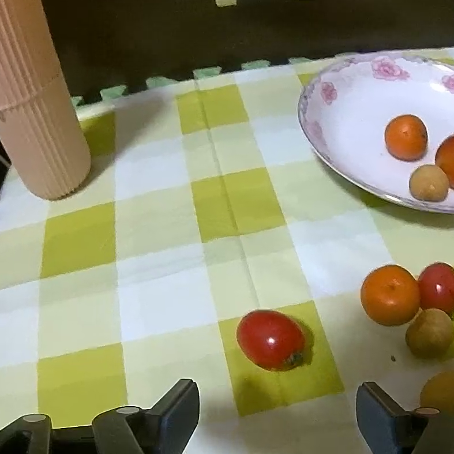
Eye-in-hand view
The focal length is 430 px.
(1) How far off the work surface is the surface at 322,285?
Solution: Around 0.0 cm
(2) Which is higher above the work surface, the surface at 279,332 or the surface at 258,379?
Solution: The surface at 279,332
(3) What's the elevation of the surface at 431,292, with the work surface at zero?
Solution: Around 1.7 cm
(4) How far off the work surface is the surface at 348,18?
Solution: Around 4.5 cm
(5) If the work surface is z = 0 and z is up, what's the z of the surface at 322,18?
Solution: Around 4.5 cm
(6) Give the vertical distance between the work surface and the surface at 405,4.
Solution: Around 6.2 cm
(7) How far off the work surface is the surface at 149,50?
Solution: Around 3.2 cm
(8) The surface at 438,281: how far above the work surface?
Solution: Around 2.0 cm
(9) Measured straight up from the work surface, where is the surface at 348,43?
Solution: Around 1.7 cm
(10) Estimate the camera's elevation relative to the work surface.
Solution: Around 20.8 cm
